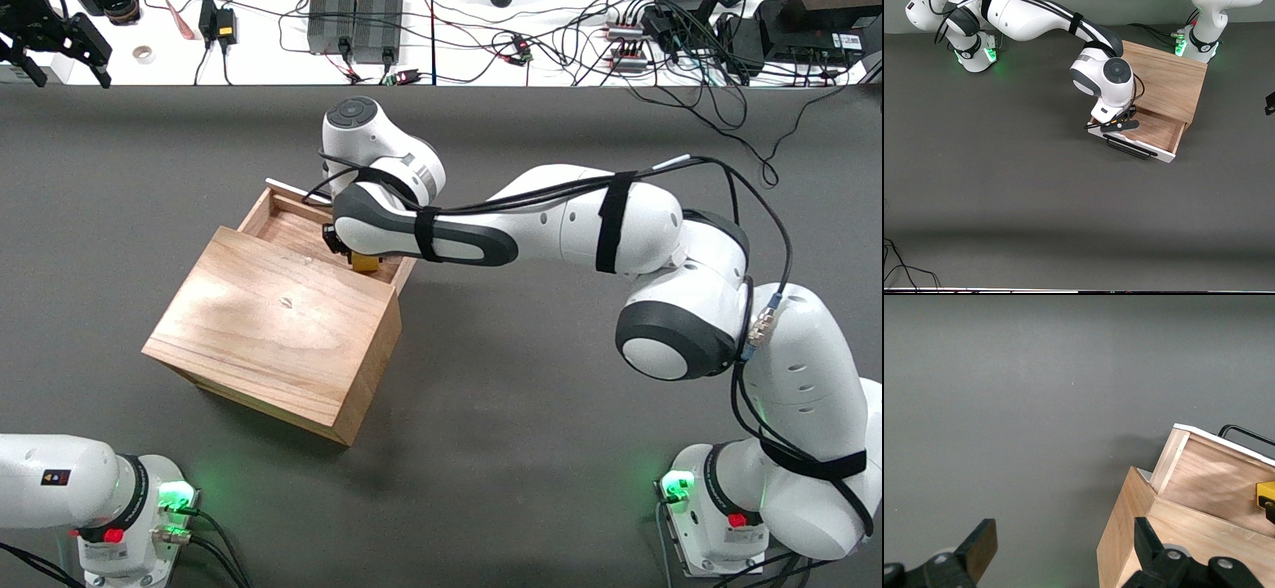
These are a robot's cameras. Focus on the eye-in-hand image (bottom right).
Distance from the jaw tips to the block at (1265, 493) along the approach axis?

264 millimeters

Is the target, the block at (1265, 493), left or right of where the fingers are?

Right

